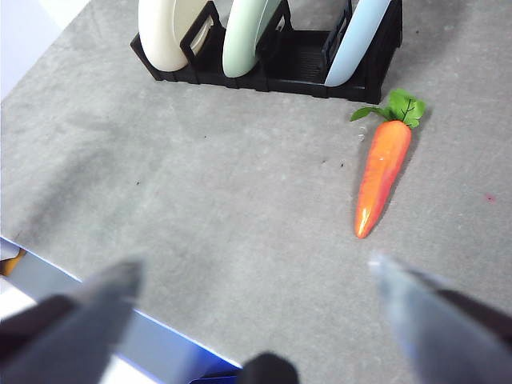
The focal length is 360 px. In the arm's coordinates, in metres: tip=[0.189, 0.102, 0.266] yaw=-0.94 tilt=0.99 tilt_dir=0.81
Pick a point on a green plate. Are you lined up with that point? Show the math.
Green plate: pixel (246, 34)
Spot straight below the gripper: (333, 366)
Offset right in the picture ~ -0.055 m
Offset up in the picture ~ 0.354 m
Picture right, in the arm's axes = (cos(yaw), sin(yaw)) = (cos(-0.94), sin(-0.94)) = (0.590, -0.808)
Picture up, in the arm's axes = (-sin(yaw), cos(yaw)) = (0.808, 0.590)
Move = offset right * picture right + offset up * picture up = -0.055 * (0.590, -0.808) + 0.354 * (0.808, 0.590) = (0.254, 0.253) m
Goal = tip + move = (0.189, 0.102) + (0.254, 0.253) = (0.443, 0.355) m
Distance to move = sqrt(0.254**2 + 0.253**2) = 0.359 m
Lined up (within 0.02 m)? 0.359 >= 0.02, so no
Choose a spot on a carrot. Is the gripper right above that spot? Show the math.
Carrot: pixel (382, 172)
Spot straight below the gripper: (333, 366)
Offset right in the picture ~ 0.077 m
Offset up in the picture ~ 0.182 m
Picture right, in the arm's axes = (cos(yaw), sin(yaw)) = (cos(-0.94), sin(-0.94)) = (0.590, -0.808)
Picture up, in the arm's axes = (-sin(yaw), cos(yaw)) = (0.808, 0.590)
Move = offset right * picture right + offset up * picture up = 0.077 * (0.590, -0.808) + 0.182 * (0.808, 0.590) = (0.192, 0.045) m
Goal = tip + move = (0.189, 0.102) + (0.192, 0.045) = (0.381, 0.147) m
Distance to move = sqrt(0.192**2 + 0.045**2) = 0.197 m
Lined up (within 0.02 m)? 0.197 >= 0.02, so no
